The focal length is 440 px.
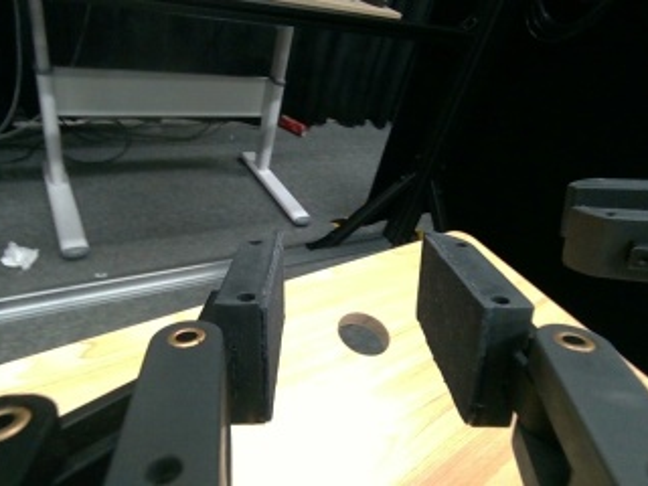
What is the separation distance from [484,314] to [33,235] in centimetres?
145.2

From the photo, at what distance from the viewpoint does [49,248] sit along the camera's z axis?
121.6 cm

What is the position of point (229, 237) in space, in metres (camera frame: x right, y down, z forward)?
(-0.312, -0.017, 1.444)

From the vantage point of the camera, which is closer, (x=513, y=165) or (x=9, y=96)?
(x=513, y=165)

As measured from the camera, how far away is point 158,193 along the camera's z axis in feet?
5.048

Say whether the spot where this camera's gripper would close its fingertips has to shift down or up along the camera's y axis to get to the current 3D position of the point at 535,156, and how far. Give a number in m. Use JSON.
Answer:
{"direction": "up", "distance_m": 0.252}

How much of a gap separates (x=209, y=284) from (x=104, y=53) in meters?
1.030

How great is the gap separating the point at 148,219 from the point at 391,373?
1226 mm

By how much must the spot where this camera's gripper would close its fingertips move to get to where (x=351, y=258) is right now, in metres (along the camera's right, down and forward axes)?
(0.085, 0.044, 1.393)

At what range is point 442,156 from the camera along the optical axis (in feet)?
4.571

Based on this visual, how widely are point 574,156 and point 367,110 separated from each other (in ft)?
4.750

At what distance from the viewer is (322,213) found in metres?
1.720

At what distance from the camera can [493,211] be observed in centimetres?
138.8

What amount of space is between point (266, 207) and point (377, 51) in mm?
1149

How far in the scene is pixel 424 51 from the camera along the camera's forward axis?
1.248 meters

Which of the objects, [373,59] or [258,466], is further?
[373,59]

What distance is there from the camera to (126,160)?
5.408 ft

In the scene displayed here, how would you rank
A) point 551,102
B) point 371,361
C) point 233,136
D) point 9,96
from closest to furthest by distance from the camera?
point 371,361, point 551,102, point 9,96, point 233,136

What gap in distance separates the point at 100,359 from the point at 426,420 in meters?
0.254

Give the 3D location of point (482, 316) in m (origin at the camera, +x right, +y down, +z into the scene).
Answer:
(0.027, 0.013, 0.076)

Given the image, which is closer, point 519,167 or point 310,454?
point 310,454

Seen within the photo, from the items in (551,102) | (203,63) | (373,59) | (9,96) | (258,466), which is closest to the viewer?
(258,466)

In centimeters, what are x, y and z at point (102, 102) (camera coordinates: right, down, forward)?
(-69.9, -44.3, 135.5)

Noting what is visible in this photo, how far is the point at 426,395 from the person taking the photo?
1.209 feet

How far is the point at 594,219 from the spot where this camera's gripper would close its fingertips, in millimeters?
92

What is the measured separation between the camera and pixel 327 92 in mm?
2254

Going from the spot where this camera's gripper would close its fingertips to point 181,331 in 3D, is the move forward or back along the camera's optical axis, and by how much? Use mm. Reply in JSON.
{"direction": "back", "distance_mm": 50}
